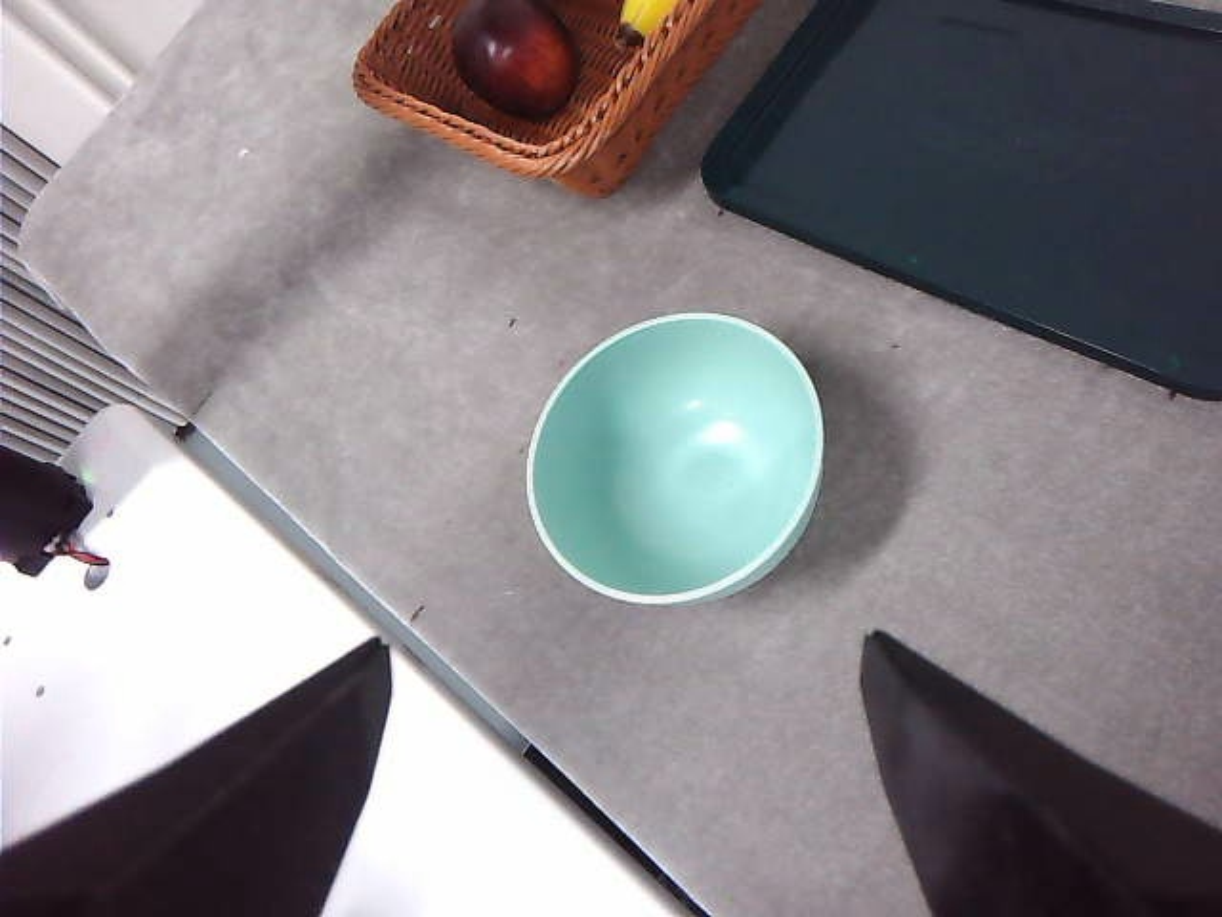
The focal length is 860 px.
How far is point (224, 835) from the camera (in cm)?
8.1
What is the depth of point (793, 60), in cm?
44.5
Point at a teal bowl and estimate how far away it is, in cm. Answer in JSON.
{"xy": [673, 459], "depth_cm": 37.6}
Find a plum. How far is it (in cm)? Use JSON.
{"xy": [512, 52], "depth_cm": 45.8}
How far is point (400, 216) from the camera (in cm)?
52.2
